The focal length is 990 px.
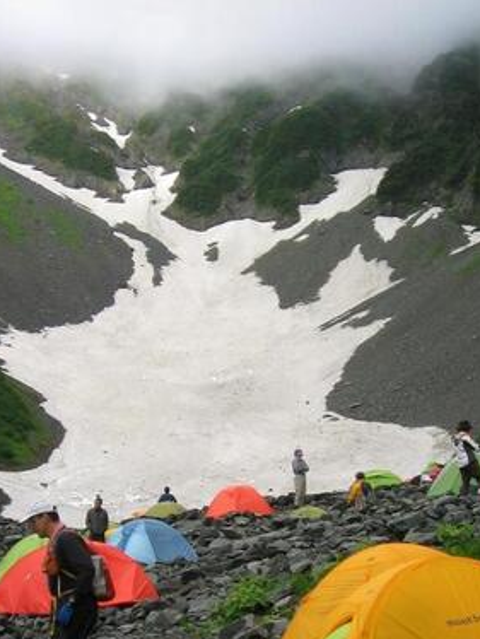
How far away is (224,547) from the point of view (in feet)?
75.0

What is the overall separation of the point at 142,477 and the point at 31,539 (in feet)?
116

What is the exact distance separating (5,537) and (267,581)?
20836 mm

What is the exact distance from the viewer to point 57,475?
59498 millimetres

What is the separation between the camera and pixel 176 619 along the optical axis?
51.3 ft

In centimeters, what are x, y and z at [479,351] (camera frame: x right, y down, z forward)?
(1690, 229, 7083)

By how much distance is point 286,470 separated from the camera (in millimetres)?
58103

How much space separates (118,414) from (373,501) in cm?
4785

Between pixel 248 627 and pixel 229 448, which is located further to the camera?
pixel 229 448

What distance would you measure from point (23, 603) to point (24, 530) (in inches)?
744

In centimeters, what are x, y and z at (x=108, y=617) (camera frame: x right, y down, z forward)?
(-229, 520, 1697)

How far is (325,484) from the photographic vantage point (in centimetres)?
5423

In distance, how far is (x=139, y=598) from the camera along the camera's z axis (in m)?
17.9

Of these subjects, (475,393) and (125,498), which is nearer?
(125,498)

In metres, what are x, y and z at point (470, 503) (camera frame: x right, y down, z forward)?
(4.78, 3.82, 20.53)

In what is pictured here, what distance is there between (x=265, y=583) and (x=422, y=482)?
19.3 m

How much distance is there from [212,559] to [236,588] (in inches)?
204

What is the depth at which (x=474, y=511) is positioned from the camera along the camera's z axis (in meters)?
18.6

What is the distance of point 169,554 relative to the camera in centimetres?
2300

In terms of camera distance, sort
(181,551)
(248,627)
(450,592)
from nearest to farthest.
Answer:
(450,592) < (248,627) < (181,551)

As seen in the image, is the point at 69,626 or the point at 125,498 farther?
the point at 125,498

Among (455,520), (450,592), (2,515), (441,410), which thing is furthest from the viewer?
(441,410)

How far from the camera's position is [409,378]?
71.2 meters
